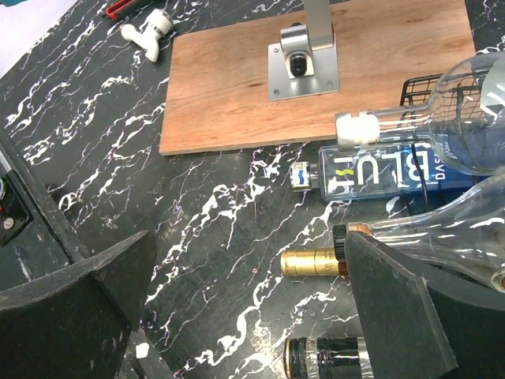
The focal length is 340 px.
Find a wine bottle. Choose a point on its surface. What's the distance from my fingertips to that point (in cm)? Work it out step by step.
Where the fingertips would meet: pixel (250, 237), depth ~ 14.9 cm
Wine bottle: pixel (501, 120), depth ~ 23.4 cm
Forward = object depth - fingertip depth = 23.4 - 14.9 = 8.5 cm
Right of the fingertips ~ 17.2 cm
Down from the fingertips ~ -6.9 cm
Total distance = sqrt(forward**2 + right**2 + down**2) = sqrt(8.5**2 + 17.2**2 + (-6.9)**2) = 20.4 cm
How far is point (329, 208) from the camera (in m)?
0.43
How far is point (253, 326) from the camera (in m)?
0.41
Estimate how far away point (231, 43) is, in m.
0.55
